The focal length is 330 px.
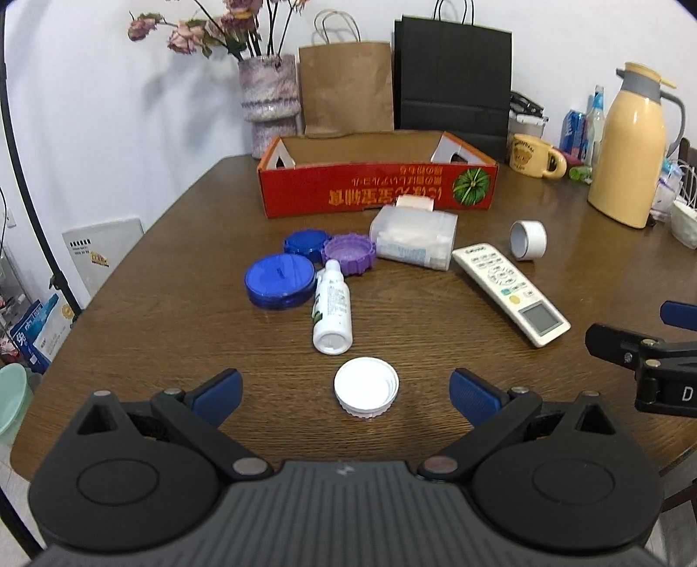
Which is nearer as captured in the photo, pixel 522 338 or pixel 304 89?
pixel 522 338

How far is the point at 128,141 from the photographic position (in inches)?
27.75

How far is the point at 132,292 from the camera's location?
1.003 ft

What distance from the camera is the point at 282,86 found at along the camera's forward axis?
56.8 centimetres

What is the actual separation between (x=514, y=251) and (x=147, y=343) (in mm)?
390

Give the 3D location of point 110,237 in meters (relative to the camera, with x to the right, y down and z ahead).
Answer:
(-0.808, -0.182, 0.885)

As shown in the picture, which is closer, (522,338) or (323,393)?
(323,393)

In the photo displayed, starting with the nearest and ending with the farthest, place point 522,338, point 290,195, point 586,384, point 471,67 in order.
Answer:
point 586,384
point 522,338
point 290,195
point 471,67

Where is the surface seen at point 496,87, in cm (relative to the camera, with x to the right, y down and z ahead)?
(32.6, -44.1, 55.1)

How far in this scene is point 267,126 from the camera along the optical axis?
0.622 meters

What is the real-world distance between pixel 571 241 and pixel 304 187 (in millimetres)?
374

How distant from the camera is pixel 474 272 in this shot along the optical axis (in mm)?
284

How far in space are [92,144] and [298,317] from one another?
970mm

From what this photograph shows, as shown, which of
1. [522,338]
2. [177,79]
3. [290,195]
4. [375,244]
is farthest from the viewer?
[177,79]

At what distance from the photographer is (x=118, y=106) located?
63.4 cm

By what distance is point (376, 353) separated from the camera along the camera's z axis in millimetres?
239

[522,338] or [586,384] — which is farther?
[522,338]

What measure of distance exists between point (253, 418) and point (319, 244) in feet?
0.622

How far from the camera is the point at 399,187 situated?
1.342 ft

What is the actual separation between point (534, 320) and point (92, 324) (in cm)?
42.9

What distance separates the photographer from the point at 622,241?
0.380 metres

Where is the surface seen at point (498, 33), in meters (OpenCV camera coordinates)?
(0.323, -0.550, 0.473)

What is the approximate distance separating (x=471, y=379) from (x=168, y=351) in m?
0.234
